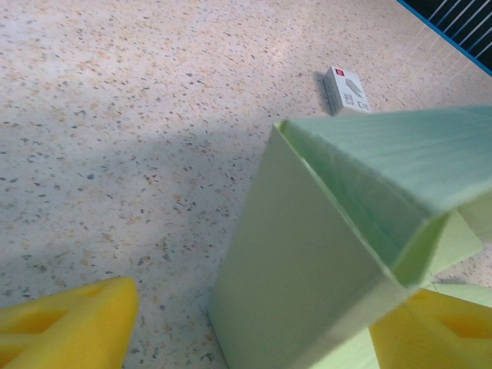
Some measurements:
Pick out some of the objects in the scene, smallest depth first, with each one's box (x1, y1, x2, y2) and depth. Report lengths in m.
light green paper box: [209, 107, 492, 369], 0.053 m
small white box: [324, 66, 371, 116], 0.255 m

